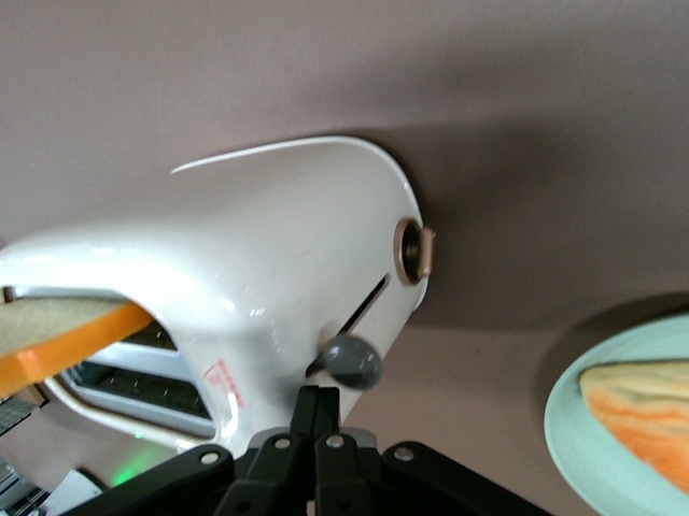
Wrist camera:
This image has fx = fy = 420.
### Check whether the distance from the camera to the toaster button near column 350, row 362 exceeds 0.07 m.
Yep.

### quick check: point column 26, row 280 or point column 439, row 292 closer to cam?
It's point column 26, row 280.

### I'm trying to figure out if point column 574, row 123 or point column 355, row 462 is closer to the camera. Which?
Point column 355, row 462 is the nearer one.

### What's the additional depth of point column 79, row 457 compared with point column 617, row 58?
Looks like 0.717 m.

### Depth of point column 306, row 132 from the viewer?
0.282 m.

